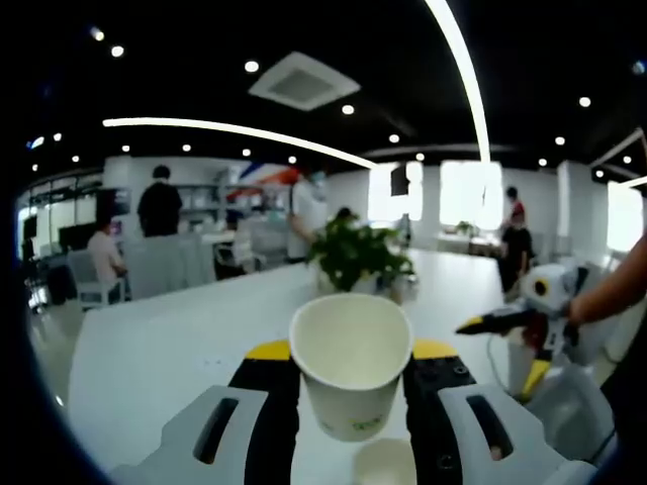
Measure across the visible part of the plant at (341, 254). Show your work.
Actual size ≈ 28.9 cm
Edge pixels: (307, 260), (388, 247)
Size in the image = √((388 - 307)² + (260 - 247)²) = 82 px
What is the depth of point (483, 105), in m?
2.23
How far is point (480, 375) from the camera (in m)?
0.35
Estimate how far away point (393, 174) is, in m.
2.23
